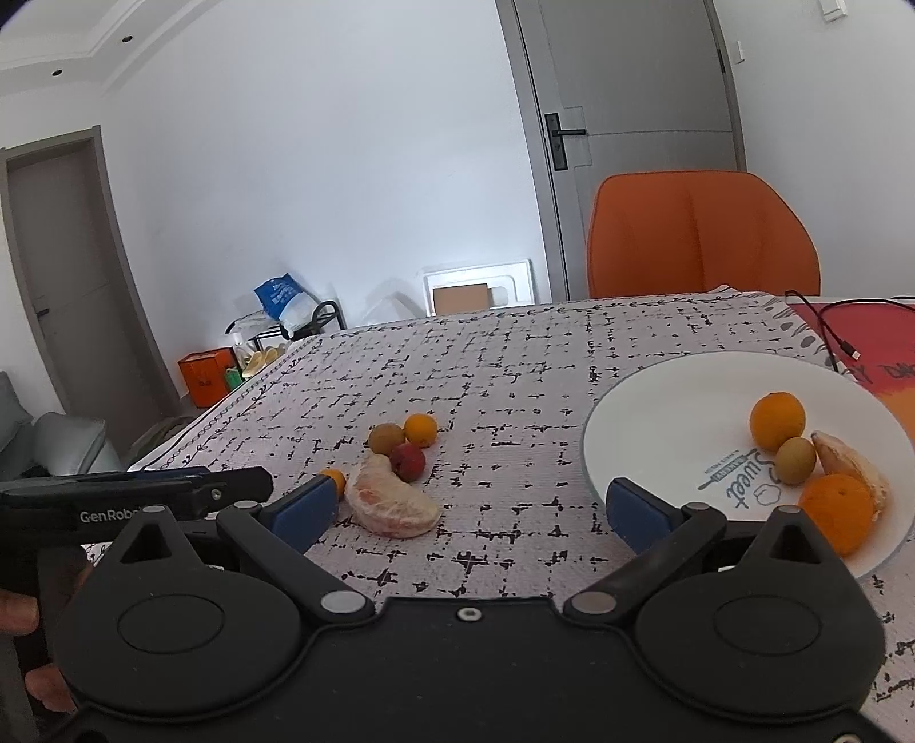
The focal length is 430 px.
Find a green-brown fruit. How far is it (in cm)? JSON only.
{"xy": [386, 437], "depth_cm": 30.5}
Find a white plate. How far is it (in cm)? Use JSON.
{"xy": [672, 427], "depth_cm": 25.4}
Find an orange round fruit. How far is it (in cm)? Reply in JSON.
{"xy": [776, 419], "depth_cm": 20.6}
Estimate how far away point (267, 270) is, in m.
1.997
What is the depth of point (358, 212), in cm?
176.5
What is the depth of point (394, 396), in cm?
38.8
